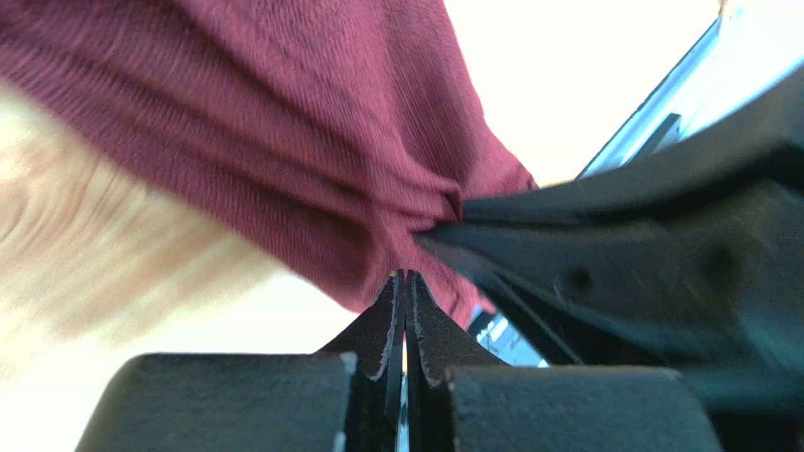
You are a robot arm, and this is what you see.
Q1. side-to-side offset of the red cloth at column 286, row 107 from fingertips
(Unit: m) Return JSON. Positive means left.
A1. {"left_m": 0.031}

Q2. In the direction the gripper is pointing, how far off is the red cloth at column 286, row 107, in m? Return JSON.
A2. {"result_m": 0.011}

